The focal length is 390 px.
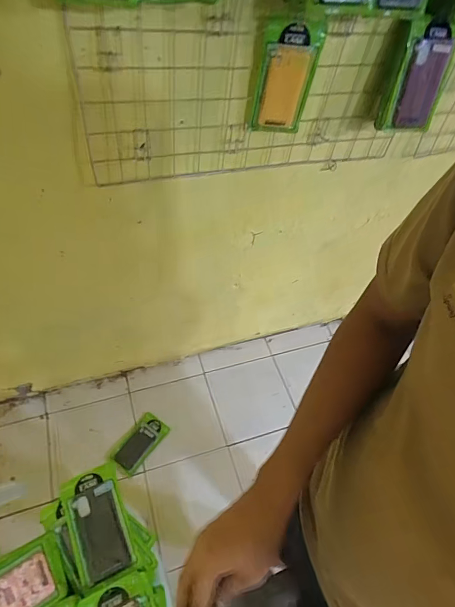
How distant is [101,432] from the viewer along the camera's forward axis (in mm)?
1363

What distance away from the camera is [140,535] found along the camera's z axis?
78.3cm

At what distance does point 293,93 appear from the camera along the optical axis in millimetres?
776

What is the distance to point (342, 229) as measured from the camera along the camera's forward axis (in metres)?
1.22

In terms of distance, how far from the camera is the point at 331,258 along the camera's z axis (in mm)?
1319

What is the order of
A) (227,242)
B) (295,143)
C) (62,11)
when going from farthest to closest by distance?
(227,242), (295,143), (62,11)

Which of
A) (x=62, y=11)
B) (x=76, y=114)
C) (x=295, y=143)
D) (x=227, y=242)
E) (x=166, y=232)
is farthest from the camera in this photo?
(x=227, y=242)

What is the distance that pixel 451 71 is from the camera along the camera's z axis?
0.85 m

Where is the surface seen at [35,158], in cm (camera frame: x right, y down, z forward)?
(-37.5, -28.4, 75.8)

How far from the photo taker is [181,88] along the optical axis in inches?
28.72

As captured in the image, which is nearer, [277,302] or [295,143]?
[295,143]

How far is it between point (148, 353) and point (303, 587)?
3.448 feet

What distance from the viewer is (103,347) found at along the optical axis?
4.324ft

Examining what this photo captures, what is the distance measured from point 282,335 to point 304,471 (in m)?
1.23

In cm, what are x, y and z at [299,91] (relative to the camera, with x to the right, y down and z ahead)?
(14.5, -42.5, 77.4)

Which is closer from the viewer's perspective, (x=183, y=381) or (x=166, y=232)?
(x=166, y=232)

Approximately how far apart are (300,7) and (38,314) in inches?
37.02

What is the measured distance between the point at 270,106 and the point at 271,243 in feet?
1.49

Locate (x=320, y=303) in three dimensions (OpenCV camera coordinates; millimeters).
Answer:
(369, 1, 1529)

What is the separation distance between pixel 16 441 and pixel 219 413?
2.297 feet

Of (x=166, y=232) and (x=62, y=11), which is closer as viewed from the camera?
(x=62, y=11)

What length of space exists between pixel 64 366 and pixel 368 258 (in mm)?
1123

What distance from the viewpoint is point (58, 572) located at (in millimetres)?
718
